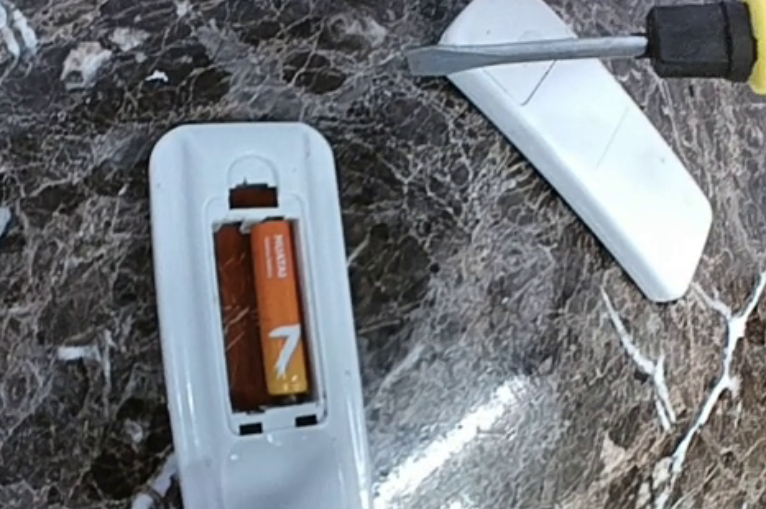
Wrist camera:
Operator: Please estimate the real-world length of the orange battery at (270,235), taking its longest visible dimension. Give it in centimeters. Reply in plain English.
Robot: 4.3 centimeters end to end.
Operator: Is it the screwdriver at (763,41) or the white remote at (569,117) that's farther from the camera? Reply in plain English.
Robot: The farther one is the white remote.
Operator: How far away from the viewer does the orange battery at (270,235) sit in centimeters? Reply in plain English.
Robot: Around 13.7 centimeters.
